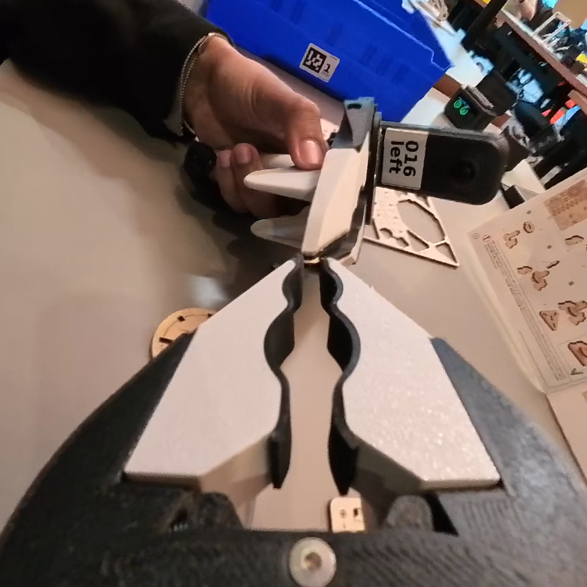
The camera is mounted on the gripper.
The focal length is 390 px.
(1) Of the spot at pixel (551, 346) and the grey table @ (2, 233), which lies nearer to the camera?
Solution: the grey table @ (2, 233)
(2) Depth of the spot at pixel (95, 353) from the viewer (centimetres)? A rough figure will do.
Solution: about 19 cm
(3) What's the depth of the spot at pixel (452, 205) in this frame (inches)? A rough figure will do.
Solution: about 19 in
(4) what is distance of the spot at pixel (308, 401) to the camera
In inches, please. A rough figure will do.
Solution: about 9 in
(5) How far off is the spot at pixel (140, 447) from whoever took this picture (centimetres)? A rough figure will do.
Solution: about 7 cm
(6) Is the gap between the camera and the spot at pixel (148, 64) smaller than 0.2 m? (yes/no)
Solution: no
